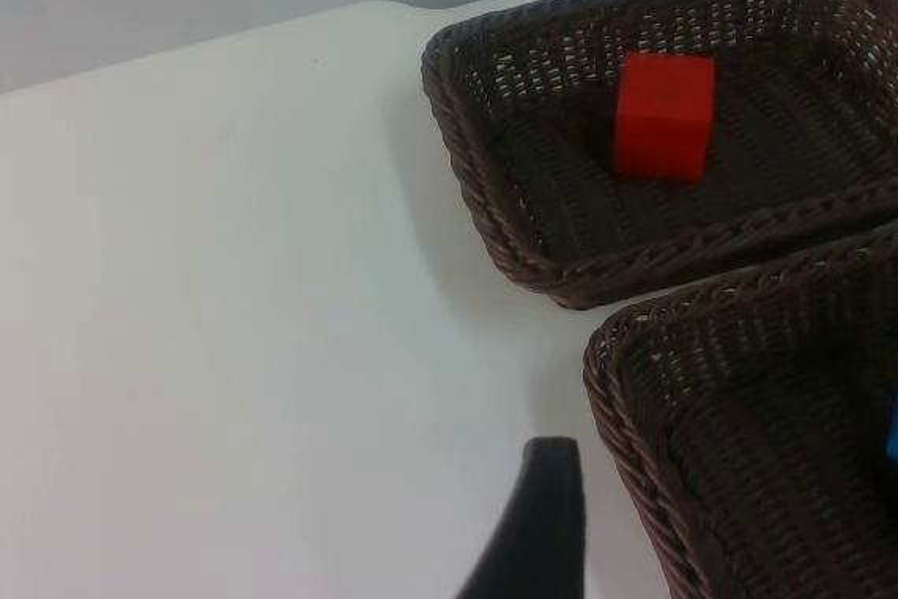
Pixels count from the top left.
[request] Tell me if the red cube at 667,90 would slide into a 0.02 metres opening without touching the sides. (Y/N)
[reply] N
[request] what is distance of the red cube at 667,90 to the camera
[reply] 0.517 metres
